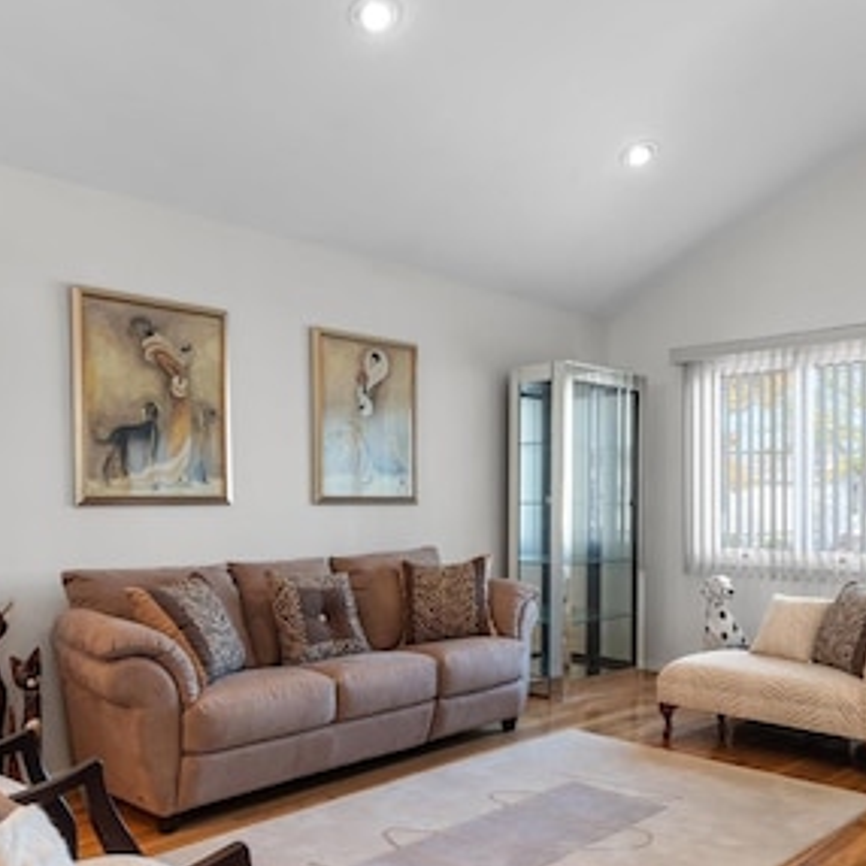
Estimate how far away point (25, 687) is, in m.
3.613
